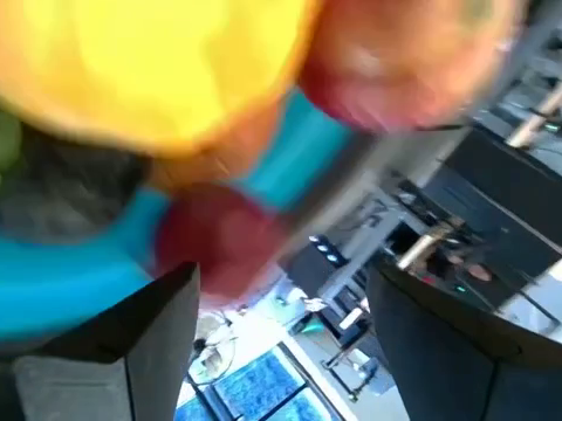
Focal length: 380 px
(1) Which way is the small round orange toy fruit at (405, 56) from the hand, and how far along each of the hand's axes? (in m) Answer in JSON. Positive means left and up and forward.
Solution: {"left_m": -0.027, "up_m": 0.059, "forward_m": 0.002}
